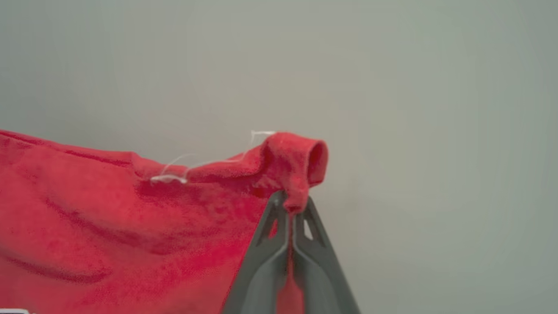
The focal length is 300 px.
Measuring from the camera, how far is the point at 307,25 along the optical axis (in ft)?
0.805

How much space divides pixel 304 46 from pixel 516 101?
6.65 inches

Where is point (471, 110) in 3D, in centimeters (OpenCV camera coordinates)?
(15.2, -3.7, 23.7)

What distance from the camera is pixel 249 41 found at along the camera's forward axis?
263 millimetres

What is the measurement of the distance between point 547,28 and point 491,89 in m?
0.054

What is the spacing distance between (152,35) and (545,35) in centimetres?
32.0

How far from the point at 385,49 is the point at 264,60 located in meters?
0.099

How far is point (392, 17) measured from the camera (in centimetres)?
23.1

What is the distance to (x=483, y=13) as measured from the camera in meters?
0.217

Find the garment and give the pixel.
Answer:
(73, 241)

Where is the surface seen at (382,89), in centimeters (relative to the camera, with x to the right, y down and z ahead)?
(8.5, -5.5, 24.8)

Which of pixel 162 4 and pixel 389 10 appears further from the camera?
pixel 162 4

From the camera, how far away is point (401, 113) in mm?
253

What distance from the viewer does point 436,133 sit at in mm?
253

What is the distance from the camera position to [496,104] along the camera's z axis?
0.757ft

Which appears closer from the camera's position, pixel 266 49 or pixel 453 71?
pixel 453 71

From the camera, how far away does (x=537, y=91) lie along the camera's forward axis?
22.0 cm
